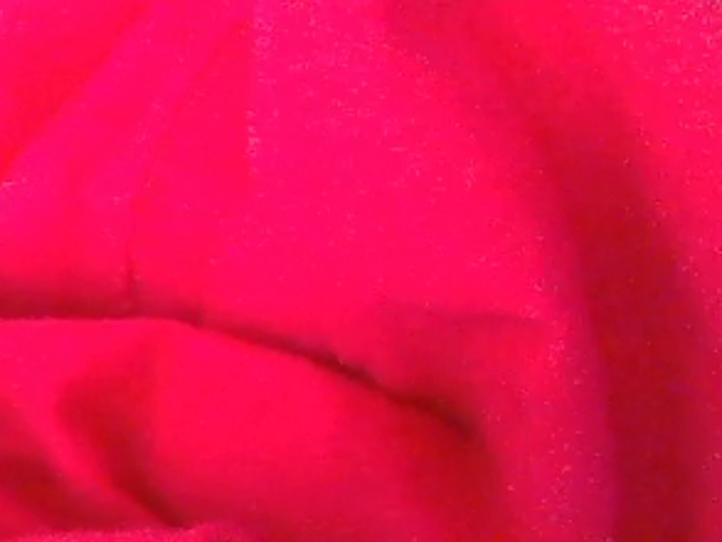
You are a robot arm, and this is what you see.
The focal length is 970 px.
Prompt: What's the length of the vector from the point at 292,287 to the point at 193,208 in mm? Roughly is fine.
Response: roughly 22 mm

Prompt: How far off is the point at 232,208 from whoever took this picture in mm? Roughly is fine.
Response: The point at 232,208 sits about 142 mm away.

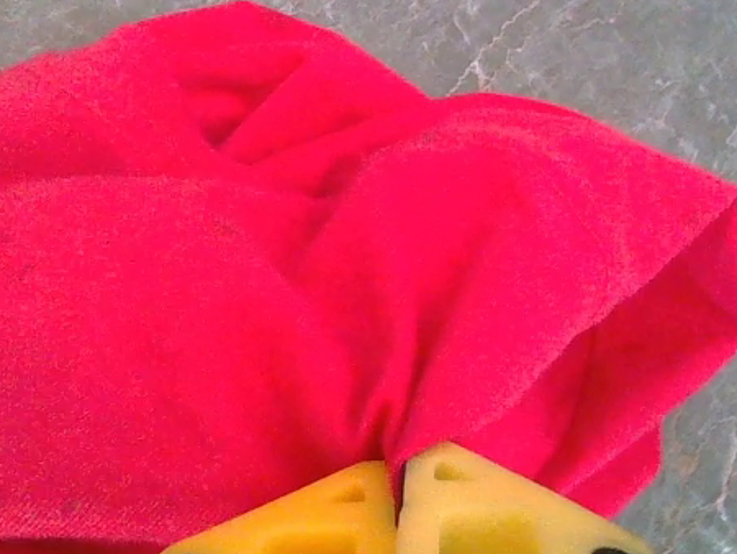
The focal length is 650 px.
Prompt: What's the length of the vector from the point at 310,141 to the point at 488,5 in mm? Roughly is fine.
Response: roughly 119 mm

Prompt: How far off is the point at 310,141 from whoever took this picture in mm? Roughly is fine.
Response: The point at 310,141 sits about 179 mm away.

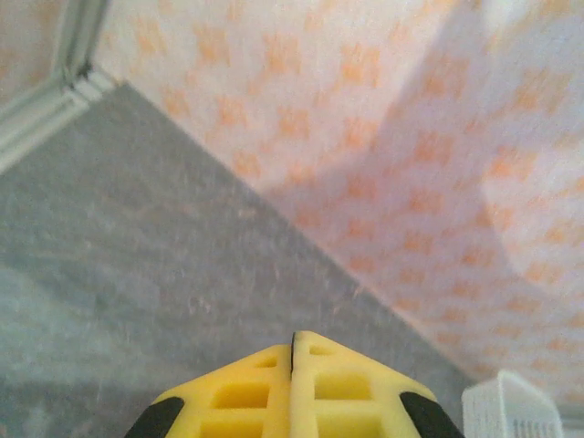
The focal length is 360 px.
Prompt: What's the length of the vector from the point at 84,305 to the point at 114,82 in mm? Roughly is fine.
Response: roughly 333 mm

Prompt: How far off is the point at 84,305 from whoever took this picture in mm? Roughly is fine.
Response: The point at 84,305 sits about 411 mm away.

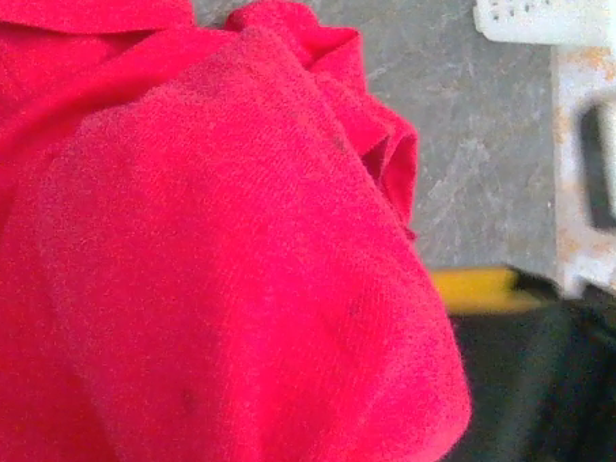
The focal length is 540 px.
Prompt: What's the length of the vector from the point at 48,124 to the point at 310,23 in mm? Roughly is fine.
Response: roughly 165 mm

Prompt: How far off is the point at 578,428 from whoever took this picture in mm? Roughly is fine.
Response: The point at 578,428 sits about 138 mm away.

